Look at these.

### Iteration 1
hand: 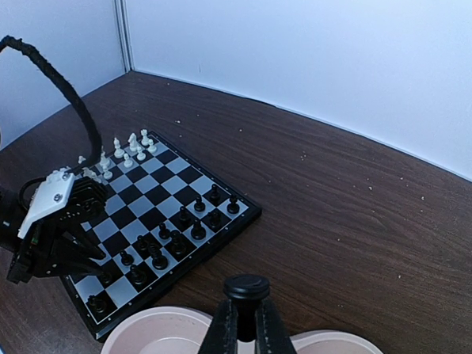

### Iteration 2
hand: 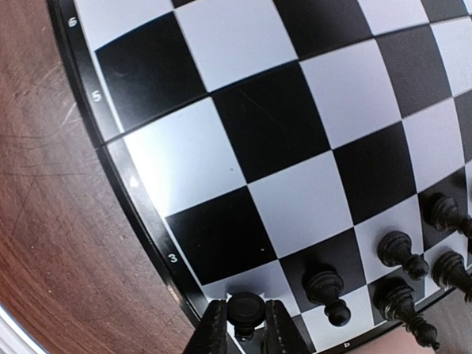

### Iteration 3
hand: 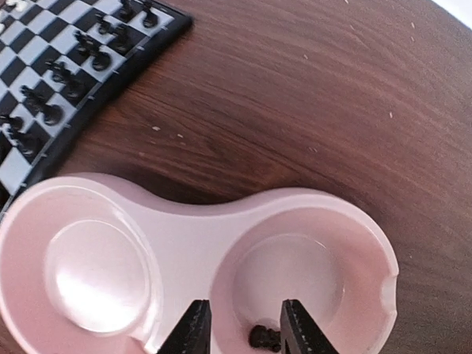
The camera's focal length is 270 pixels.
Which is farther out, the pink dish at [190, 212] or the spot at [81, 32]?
the spot at [81, 32]
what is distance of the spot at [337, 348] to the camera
17.2 cm
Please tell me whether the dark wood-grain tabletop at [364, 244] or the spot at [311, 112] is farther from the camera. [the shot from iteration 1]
the spot at [311, 112]
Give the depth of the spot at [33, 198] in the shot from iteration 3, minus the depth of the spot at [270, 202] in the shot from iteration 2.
5.3 cm
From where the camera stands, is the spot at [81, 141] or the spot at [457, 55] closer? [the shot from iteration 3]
the spot at [81, 141]
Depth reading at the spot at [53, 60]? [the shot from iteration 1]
59.0 cm
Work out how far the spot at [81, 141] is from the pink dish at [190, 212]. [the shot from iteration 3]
13.0 cm
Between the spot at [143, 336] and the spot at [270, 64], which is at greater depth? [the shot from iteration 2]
the spot at [143, 336]
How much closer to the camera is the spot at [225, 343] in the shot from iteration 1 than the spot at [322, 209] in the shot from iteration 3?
9.5 cm
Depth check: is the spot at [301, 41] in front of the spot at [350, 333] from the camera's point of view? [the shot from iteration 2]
yes
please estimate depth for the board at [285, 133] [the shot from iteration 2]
8.6 cm
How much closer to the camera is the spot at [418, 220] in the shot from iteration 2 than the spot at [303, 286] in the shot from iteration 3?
9.7 cm
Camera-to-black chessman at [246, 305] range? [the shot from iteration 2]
9.2 cm
